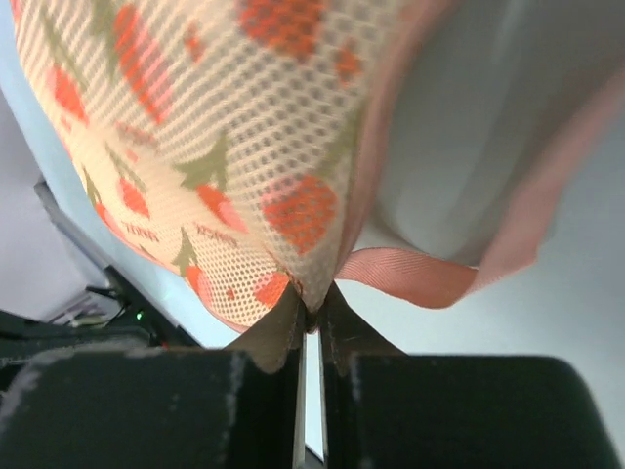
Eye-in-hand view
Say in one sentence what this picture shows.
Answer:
A dark two-fingered gripper is pinching a cream mesh-textured fabric item printed with red and orange fruit and green leaves, with pink trim, above a pale surface.
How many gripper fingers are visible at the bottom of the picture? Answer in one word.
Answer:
Two
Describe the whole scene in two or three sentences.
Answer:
A black gripper at the bottom of the view holds the edge of a cream, mesh-textured fabric item with a red-orange fruit and green leaf pattern. A pink strip of trim curls out to the right over a pale, smooth surface. Dark, blurry equipment can be seen at the lower left.
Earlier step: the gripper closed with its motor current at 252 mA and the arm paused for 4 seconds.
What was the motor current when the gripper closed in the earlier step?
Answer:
252 mA
How far would the fingers have to move in a straight line to touch the pink edging at (410,278)? Roughly is fine.
Answer:
4 cm away.
